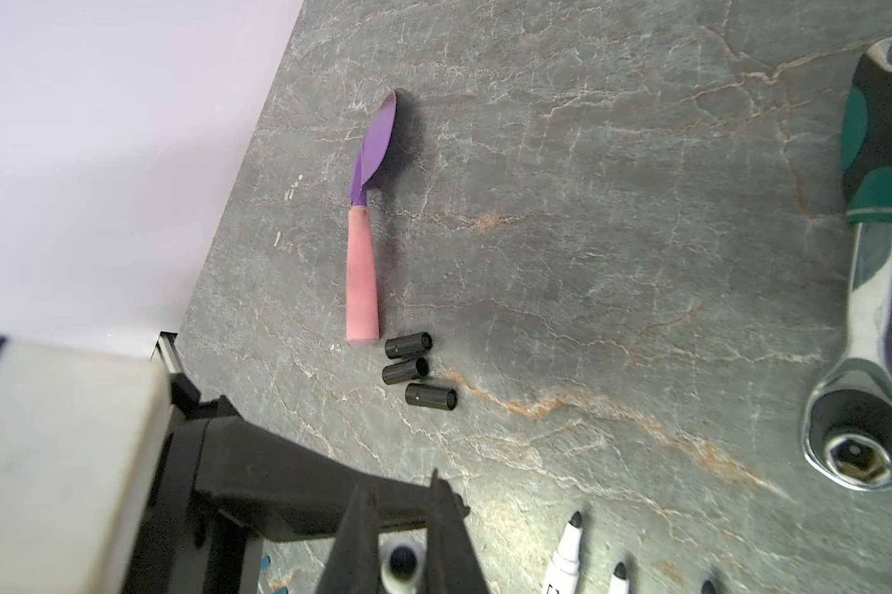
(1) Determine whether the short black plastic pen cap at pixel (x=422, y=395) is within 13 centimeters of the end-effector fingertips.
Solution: nope
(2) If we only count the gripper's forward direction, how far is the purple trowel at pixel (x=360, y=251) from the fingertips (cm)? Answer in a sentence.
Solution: In the pointing direction, the distance still to close between the jaws and the purple trowel at pixel (x=360, y=251) is 23.5 centimeters.
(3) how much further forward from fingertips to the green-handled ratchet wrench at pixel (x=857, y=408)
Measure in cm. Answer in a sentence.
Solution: Looking down the gripper's axis, the fingertips are behind the green-handled ratchet wrench at pixel (x=857, y=408) by 4.6 centimeters.
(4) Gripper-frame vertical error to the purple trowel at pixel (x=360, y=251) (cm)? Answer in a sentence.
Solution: In the gripper's frame, the vertical correction needed to align with the purple trowel at pixel (x=360, y=251) is 4.7 centimeters down.
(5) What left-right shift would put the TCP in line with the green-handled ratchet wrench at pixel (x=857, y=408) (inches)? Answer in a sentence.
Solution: The side-to-side move that centers the gripper on the green-handled ratchet wrench at pixel (x=857, y=408) is 6.1 inches to the right.
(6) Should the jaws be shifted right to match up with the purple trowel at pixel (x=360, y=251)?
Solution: nope
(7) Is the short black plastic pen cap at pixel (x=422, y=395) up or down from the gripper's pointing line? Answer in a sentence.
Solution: To aim directly at the short black plastic pen cap at pixel (x=422, y=395), the end effector must shift, in its own frame, down.
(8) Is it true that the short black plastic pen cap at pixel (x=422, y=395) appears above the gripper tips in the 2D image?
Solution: Yep.
